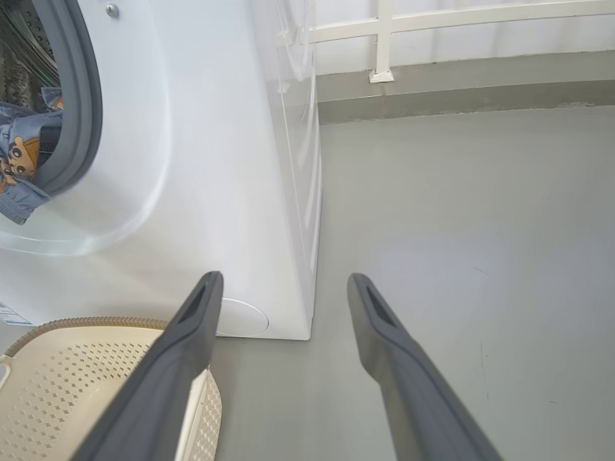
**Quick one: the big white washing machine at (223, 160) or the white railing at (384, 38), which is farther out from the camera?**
The white railing.

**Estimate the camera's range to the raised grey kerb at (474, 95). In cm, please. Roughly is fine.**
Roughly 90 cm.

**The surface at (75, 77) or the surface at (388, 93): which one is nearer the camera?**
The surface at (75, 77).

